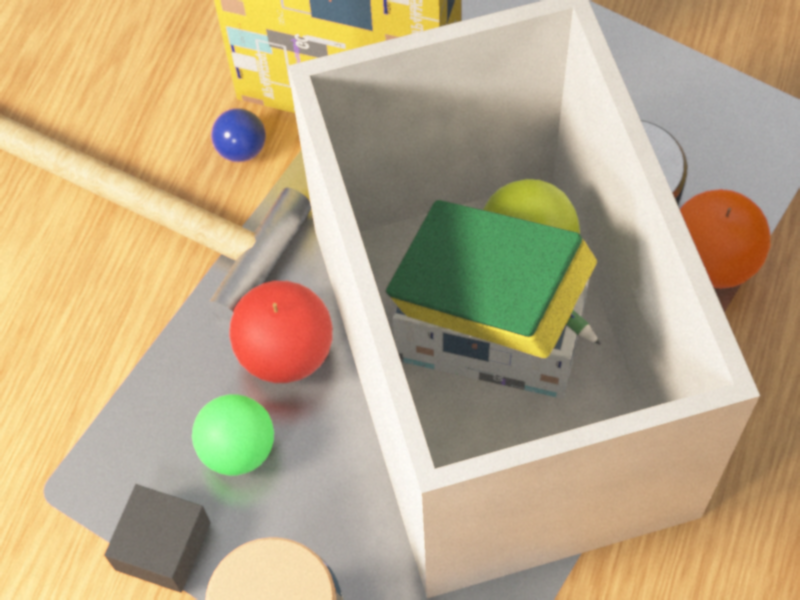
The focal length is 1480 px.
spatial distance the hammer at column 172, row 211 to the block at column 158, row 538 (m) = 0.26
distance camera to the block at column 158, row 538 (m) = 1.00
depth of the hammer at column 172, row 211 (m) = 1.13
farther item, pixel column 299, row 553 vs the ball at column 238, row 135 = ball at column 238, row 135
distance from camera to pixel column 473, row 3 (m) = 1.24
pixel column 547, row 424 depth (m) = 1.07
